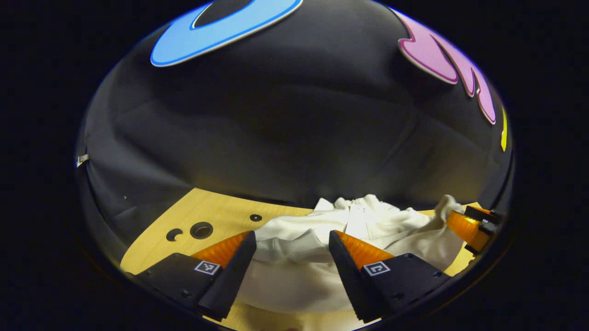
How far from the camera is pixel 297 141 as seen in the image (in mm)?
181

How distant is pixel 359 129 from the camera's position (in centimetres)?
15.5

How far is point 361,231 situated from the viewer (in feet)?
0.789

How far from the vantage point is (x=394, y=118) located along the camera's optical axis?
13.4 cm

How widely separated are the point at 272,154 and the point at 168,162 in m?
0.274

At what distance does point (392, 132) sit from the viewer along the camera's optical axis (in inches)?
5.79

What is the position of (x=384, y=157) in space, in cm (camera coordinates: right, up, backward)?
(12.5, 1.9, -17.5)

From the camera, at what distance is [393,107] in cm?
12.5

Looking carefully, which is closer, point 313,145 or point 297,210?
point 313,145

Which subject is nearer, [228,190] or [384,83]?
[384,83]

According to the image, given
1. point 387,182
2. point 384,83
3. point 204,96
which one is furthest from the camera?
point 387,182

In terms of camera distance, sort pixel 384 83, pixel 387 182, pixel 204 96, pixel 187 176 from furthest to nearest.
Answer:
pixel 187 176 > pixel 387 182 > pixel 204 96 > pixel 384 83

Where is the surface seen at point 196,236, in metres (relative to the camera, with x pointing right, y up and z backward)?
(-0.194, -0.152, -0.215)

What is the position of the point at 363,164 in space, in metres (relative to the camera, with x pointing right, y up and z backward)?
(0.098, 0.008, -0.190)

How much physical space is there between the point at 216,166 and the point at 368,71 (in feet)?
0.904

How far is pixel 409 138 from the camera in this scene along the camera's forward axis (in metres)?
0.146

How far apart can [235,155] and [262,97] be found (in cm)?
11.1

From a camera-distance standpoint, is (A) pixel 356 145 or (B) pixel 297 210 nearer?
(A) pixel 356 145

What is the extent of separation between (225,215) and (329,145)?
265 mm

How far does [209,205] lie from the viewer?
0.303m

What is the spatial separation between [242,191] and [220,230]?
0.105 m

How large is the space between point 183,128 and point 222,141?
0.084m

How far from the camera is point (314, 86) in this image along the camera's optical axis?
0.418ft
